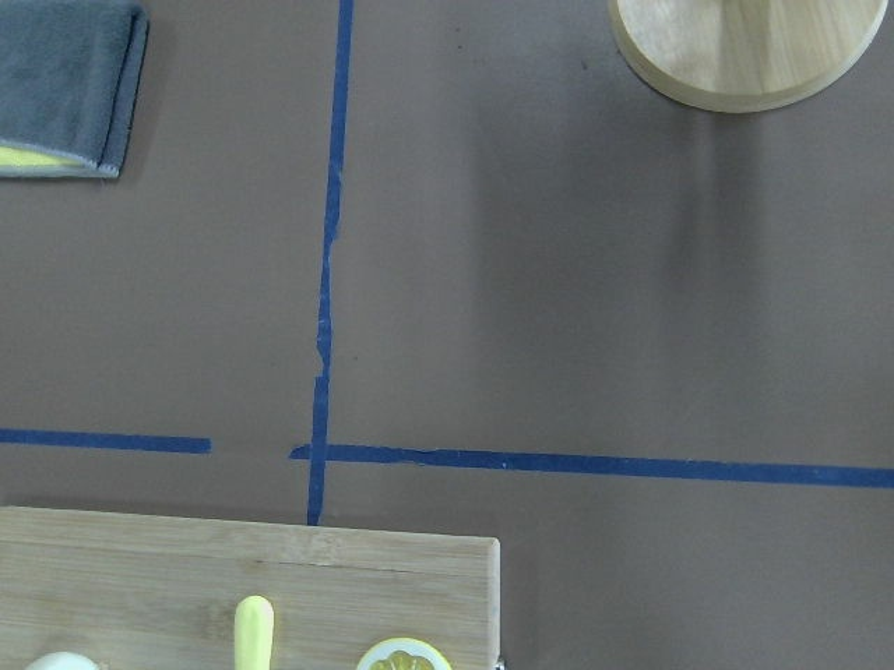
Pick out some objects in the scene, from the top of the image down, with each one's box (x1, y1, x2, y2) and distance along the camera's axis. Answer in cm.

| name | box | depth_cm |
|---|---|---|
| blue-gray cloth | [0, 0, 148, 177] | 44.8 |
| white round object | [609, 0, 887, 113] | 36.0 |
| yellow cloth | [0, 145, 80, 168] | 45.5 |
| wooden cutting board | [0, 507, 500, 670] | 39.1 |
| yellow handle | [235, 596, 274, 670] | 36.2 |

